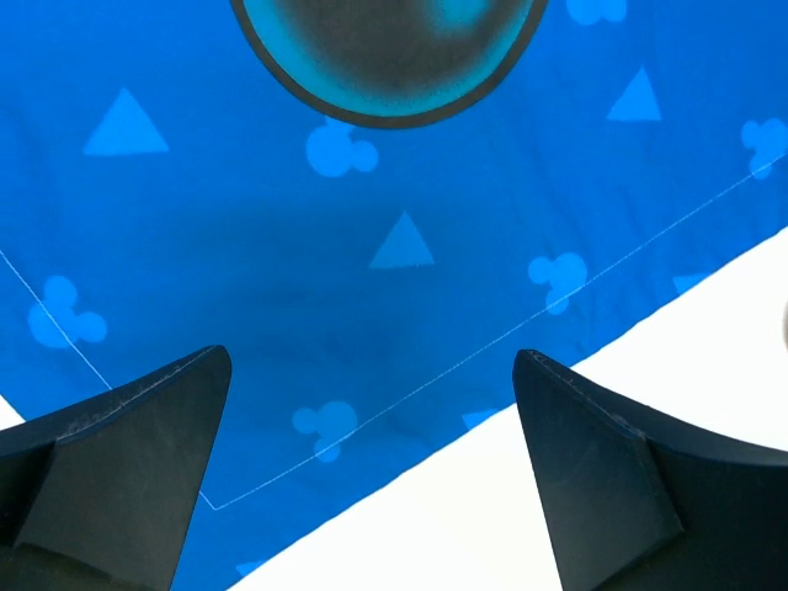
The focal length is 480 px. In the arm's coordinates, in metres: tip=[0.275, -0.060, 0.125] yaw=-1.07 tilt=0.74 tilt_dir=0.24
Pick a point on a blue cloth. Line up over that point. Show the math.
Blue cloth: at (373, 271)
Spot straight below the gripper: (331, 302)
Gap right in the image ≈ 0.023 m
Gap up in the image ≈ 0.016 m
Image right, in the arm's axes = (cos(yaw), sin(yaw)) = (cos(-1.07), sin(-1.07)) = (0.480, -0.877)
Image up, in the arm's axes = (-sin(yaw), cos(yaw)) = (0.877, 0.480)
Move = gap right · image right + gap up · image up = 0.023 · (0.480, -0.877) + 0.016 · (0.877, 0.480) = (0.025, -0.012) m
New position = tip + move = (0.275, -0.060) + (0.025, -0.012) = (0.300, -0.072) m
Distance to move = √(0.025² + (-0.012)²) = 0.028 m
Lined up already (within 0.02 m)? 0.028 ≥ 0.02, so no
